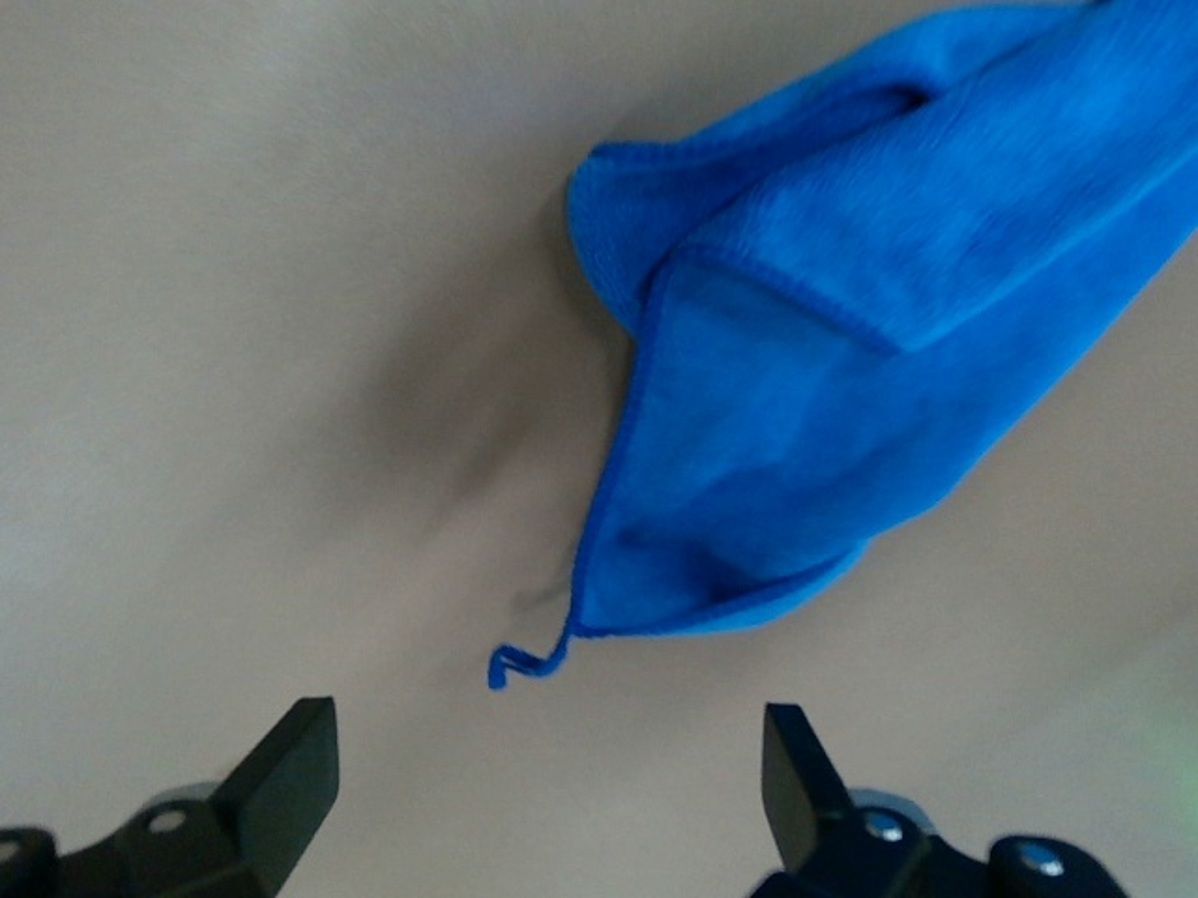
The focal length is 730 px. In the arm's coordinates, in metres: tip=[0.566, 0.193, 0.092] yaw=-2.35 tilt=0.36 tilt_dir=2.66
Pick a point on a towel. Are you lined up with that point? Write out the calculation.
Towel: at (850, 275)
Where the gripper would land: (538, 506)
Gap right in the picture ~ 0.092 m
Gap up in the picture ~ 0.079 m
Picture right, in the arm's axes = (cos(yaw), sin(yaw)) = (cos(-2.35), sin(-2.35)) = (-0.703, -0.711)
Picture up, in the arm's axes = (-sin(yaw), cos(yaw)) = (0.711, -0.703)
Move = gap right * picture right + gap up * picture up = 0.092 * (-0.703, -0.711) + 0.079 * (0.711, -0.703) = (-0.009, -0.121) m
New position = tip + move = (0.566, 0.193) + (-0.009, -0.121) = (0.557, 0.072) m
Distance to move = sqrt((-0.009)**2 + (-0.121)**2) = 0.121 m
Lined up (within 0.02 m)? 0.121 >= 0.02, so no
